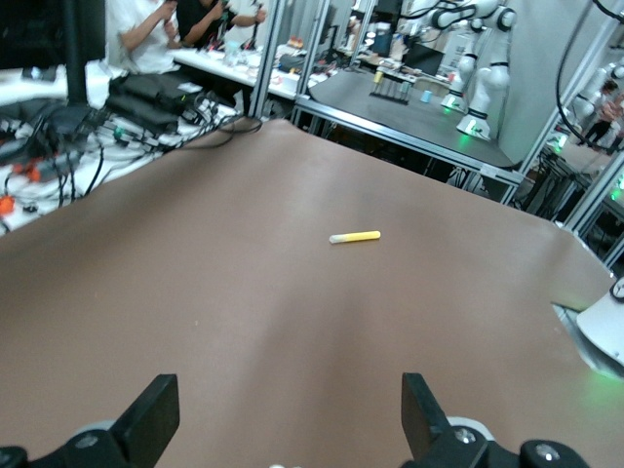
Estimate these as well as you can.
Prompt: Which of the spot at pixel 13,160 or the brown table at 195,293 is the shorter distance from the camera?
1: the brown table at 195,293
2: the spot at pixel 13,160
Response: 1: the brown table at 195,293

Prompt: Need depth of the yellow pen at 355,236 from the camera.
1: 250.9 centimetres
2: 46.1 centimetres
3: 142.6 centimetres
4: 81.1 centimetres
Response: 4: 81.1 centimetres

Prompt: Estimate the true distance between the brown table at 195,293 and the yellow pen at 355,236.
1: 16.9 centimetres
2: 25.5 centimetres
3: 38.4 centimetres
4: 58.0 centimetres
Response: 3: 38.4 centimetres

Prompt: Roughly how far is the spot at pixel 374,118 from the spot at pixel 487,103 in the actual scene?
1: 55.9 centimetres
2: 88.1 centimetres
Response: 2: 88.1 centimetres

